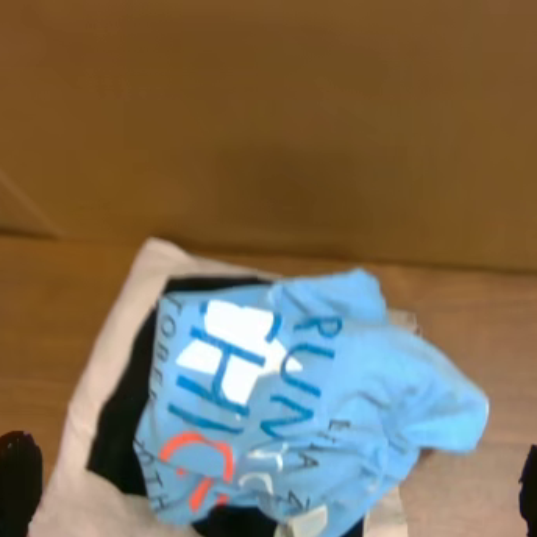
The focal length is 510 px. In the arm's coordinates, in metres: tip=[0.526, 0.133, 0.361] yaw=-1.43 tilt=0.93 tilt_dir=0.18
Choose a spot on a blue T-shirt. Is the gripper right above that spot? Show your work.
Blue T-shirt: pixel (305, 395)
Where the gripper would land: (303, 519)
Offset right in the picture ≈ 0.003 m
Offset up in the picture ≈ 0.072 m
Picture right, in the arm's axes = (cos(yaw), sin(yaw)) = (cos(-1.43), sin(-1.43)) = (0.140, -0.990)
Picture up, in the arm's axes = (-sin(yaw), cos(yaw)) = (0.990, 0.140)
Move = offset right × picture right + offset up × picture up = 0.003 × (0.140, -0.990) + 0.072 × (0.990, 0.140) = (0.072, 0.007) m
Goal = tip + move = (0.526, 0.133) + (0.072, 0.007) = (0.598, 0.140) m
Length of the move = √(0.072² + 0.007²) = 0.072 m
Lined up (within 0.02 m)? 0.072 ≥ 0.02, so no
